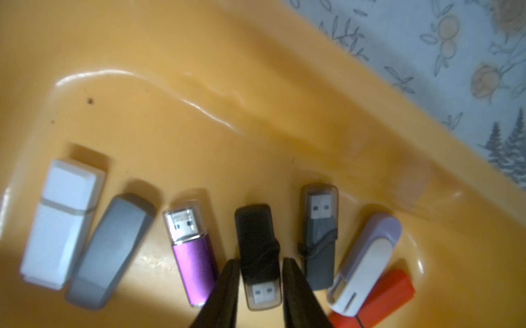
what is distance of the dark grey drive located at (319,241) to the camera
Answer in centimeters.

9.6 centimeters

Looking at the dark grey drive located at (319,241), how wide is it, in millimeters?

19 millimeters

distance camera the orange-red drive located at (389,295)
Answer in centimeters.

11.0 centimeters

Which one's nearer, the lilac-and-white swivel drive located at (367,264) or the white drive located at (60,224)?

The white drive

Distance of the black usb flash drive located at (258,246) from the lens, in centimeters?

9.2 centimeters

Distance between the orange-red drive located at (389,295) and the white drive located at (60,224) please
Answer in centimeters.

17.3 centimeters

